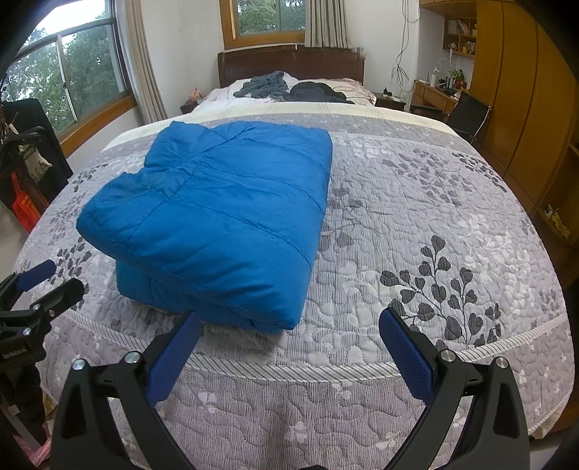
> More than 1000mm between the camera and the spot at (329, 59)?
Yes.
> More than 450mm between the camera and the spot at (349, 368)?
No.
> More than 28mm between the camera and the spot at (156, 352)?
Yes.
> More than 1000mm between the camera and the spot at (393, 74)?
Yes.
> More than 400mm between the camera and the spot at (464, 322)?
No.
> More than 700mm between the camera and the spot at (377, 230)?
No.
> the depth at the spot at (284, 339)? Roughly is fine.
207mm.
